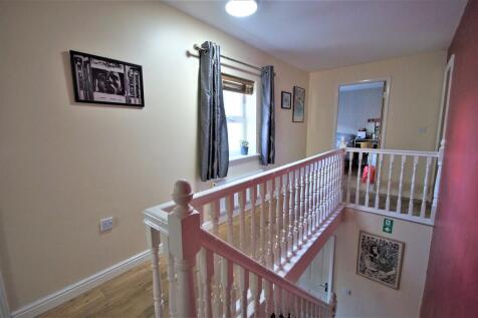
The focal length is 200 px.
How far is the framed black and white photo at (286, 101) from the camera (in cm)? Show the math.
Edge pixels: (286, 91), (286, 109)
Physical size ~ 31.5 cm
Apparent size = 109 - 91 = 18 px
Distance = focal length * physical size / apparent size = 200 * 31.5 / 18 = 350.0 cm
